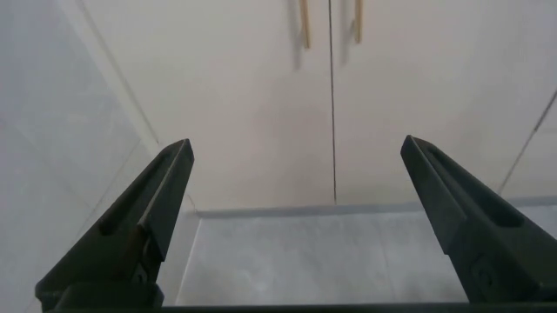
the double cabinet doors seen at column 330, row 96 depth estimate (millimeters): 562
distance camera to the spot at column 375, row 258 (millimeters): 791
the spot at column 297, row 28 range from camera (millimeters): 473
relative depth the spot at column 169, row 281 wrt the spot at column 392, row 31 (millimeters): 276
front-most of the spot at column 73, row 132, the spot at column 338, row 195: spot at column 73, row 132
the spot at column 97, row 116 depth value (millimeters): 531
